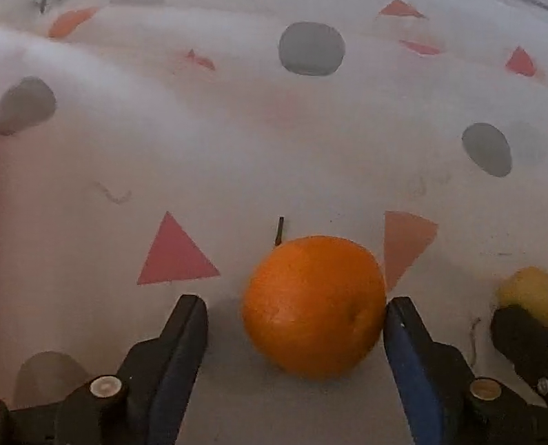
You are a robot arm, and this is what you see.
please estimate depth for pixel <390, 80>
Reply in plain English.
That's 19.1 cm.
Checking: how far is pixel <95, 248> from my camera right now? Reply in plain English.
Pixel <95, 248> sits about 13.2 cm away.
Pixel <133, 67> is how far from the camera? Reply in plain English.
Somewhere near 16.0 cm.
Who is nearer to the camera, pixel <413, 344> or pixel <163, 59>? Reply in plain English.
Pixel <413, 344> is nearer.
